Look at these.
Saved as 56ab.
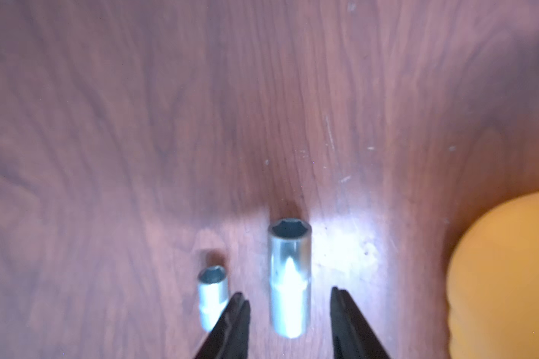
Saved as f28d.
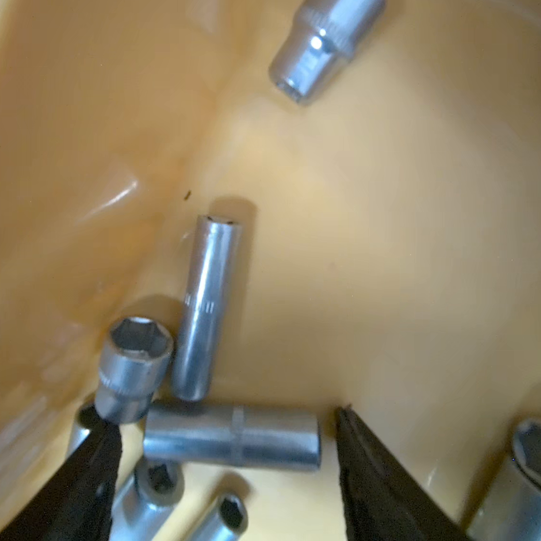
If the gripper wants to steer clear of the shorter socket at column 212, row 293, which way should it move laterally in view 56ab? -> right
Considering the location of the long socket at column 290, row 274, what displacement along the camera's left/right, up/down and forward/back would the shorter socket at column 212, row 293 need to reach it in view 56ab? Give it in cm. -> 3.6 cm right, 1.1 cm up, 0.7 cm back
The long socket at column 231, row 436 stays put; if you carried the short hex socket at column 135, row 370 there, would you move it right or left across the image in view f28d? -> right
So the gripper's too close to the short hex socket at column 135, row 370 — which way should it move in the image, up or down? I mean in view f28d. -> down
